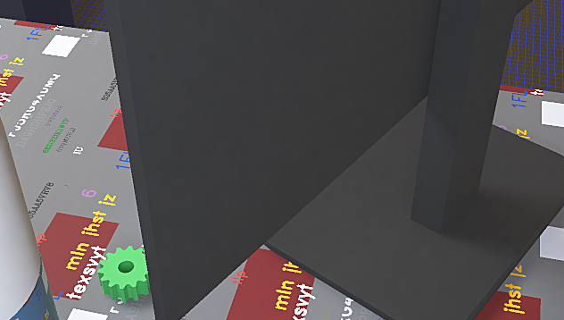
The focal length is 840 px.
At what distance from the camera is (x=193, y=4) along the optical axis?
0.32 m

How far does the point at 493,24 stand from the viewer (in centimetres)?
51.4

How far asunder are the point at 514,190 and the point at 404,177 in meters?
0.08

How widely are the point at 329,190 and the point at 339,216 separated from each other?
28 millimetres

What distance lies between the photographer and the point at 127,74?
0.31 meters

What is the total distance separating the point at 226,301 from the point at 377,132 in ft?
0.53

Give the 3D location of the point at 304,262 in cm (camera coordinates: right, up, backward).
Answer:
(1.6, -7.2, -59.2)

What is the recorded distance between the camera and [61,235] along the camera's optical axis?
24.54 inches

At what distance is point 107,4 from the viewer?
0.960 feet

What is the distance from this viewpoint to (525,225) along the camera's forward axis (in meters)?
0.62

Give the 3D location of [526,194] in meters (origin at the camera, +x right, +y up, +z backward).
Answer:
(0.184, -0.026, -0.641)

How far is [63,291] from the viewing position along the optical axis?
0.58 meters

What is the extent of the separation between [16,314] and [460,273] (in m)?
0.32

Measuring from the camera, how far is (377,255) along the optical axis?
596 mm

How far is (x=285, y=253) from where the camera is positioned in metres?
0.60

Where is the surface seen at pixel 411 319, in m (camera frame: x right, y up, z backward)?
(0.085, -0.104, -0.554)
